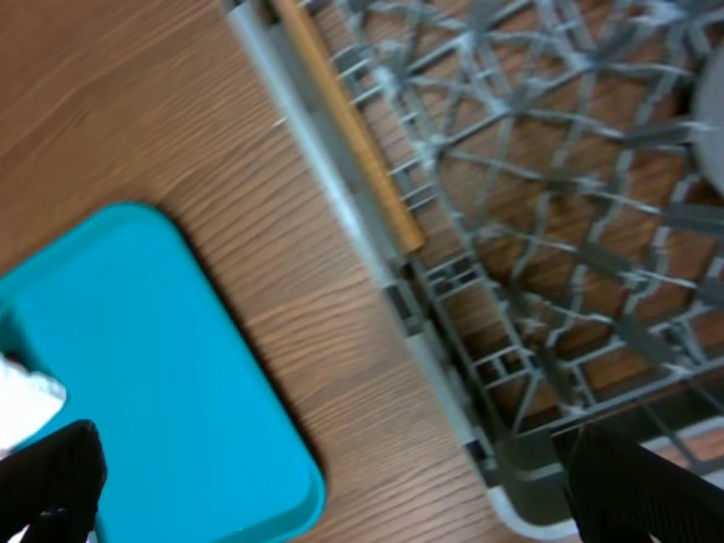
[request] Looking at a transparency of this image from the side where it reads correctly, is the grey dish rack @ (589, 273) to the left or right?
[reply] right
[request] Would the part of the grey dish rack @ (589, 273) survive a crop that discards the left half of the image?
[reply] yes
